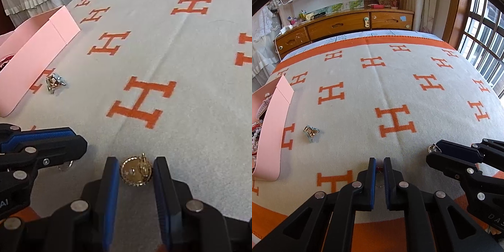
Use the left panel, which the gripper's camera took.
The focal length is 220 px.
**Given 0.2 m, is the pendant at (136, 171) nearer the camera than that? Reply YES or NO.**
YES

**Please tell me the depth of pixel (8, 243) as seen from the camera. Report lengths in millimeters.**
60 mm

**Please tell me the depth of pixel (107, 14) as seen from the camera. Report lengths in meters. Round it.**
0.31 m

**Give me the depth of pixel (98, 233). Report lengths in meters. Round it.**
0.07 m

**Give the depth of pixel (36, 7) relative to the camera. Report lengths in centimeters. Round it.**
152 cm

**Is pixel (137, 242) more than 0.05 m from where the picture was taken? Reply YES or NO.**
YES

